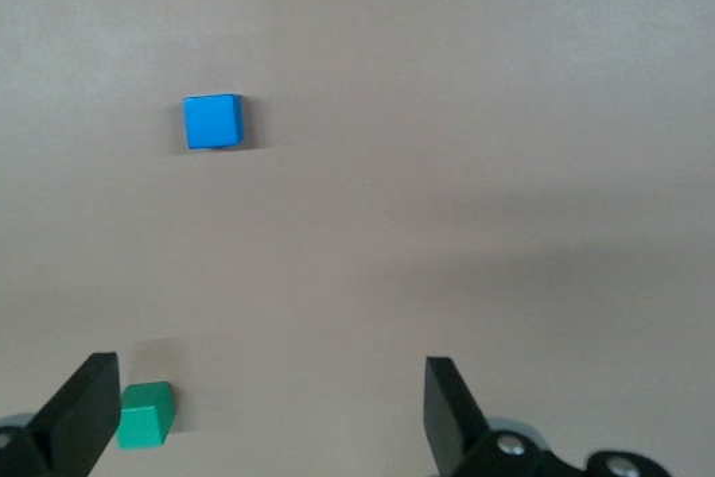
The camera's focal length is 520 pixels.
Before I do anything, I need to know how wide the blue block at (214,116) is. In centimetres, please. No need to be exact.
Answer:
About 5 cm.
